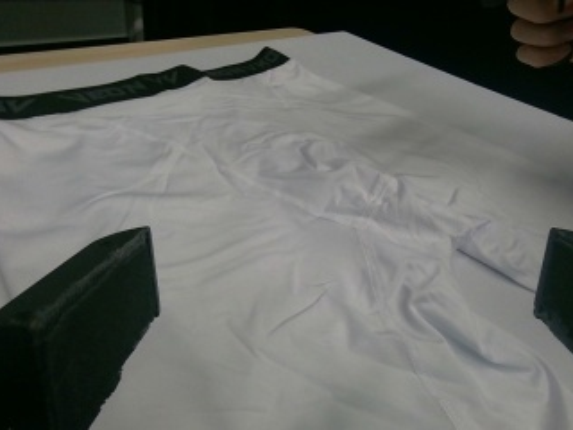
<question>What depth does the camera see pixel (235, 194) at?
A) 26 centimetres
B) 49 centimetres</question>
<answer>A)</answer>
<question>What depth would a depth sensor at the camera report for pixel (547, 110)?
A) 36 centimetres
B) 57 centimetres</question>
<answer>B)</answer>
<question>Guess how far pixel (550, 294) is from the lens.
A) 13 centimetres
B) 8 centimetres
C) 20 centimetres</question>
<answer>B)</answer>
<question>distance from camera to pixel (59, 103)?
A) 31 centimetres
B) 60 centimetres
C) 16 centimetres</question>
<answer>A)</answer>
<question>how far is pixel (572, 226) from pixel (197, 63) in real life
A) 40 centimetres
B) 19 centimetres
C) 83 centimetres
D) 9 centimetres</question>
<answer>A)</answer>
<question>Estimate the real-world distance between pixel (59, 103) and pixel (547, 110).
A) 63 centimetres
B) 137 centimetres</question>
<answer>A)</answer>
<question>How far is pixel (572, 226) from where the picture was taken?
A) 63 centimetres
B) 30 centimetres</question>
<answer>B)</answer>
